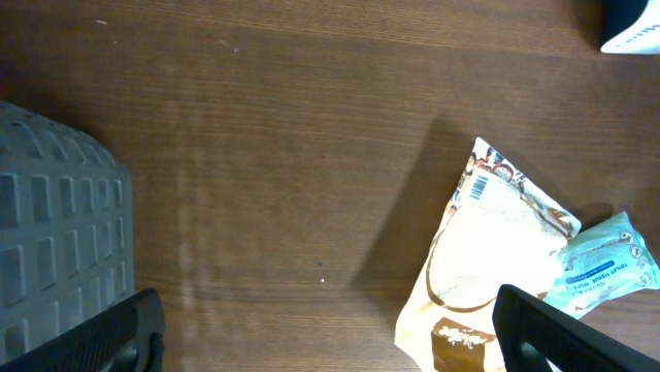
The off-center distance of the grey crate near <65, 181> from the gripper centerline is 17.1 centimetres to the left.
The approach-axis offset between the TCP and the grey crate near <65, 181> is 12.2 centimetres.
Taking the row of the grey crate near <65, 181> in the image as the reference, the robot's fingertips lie below it.
